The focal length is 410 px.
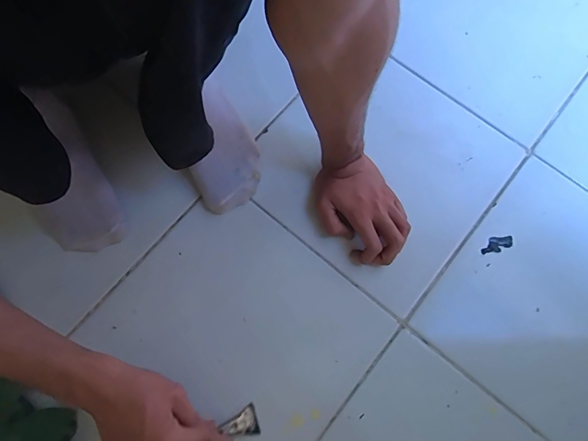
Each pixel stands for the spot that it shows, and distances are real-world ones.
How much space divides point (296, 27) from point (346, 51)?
4.3 centimetres

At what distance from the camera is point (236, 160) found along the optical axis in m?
0.530

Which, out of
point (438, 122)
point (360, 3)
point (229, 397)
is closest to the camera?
point (360, 3)

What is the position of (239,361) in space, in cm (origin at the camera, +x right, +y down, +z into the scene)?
(-6.4, 16.7, 48.6)

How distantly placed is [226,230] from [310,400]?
0.230 meters

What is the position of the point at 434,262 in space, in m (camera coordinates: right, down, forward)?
(0.180, 0.054, 0.534)

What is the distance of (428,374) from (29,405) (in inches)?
17.86

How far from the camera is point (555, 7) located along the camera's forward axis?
649 millimetres

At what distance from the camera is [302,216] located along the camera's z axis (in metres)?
0.540

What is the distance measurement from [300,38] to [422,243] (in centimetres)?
35.3

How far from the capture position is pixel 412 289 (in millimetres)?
521

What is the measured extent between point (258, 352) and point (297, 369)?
0.165 ft

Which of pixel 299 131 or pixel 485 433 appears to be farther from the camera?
pixel 299 131

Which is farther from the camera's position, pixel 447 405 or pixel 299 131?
pixel 299 131

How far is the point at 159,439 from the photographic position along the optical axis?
373 mm

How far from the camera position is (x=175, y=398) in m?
0.407

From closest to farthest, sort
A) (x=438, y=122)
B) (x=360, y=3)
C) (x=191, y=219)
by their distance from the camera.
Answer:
(x=360, y=3), (x=191, y=219), (x=438, y=122)

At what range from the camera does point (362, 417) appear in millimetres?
475

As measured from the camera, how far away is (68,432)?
0.448 meters

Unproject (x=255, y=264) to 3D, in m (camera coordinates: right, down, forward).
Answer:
(-0.049, 0.056, 0.525)

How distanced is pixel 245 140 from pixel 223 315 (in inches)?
8.83

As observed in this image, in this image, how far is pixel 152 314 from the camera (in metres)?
0.501

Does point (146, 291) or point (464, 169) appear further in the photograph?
point (464, 169)
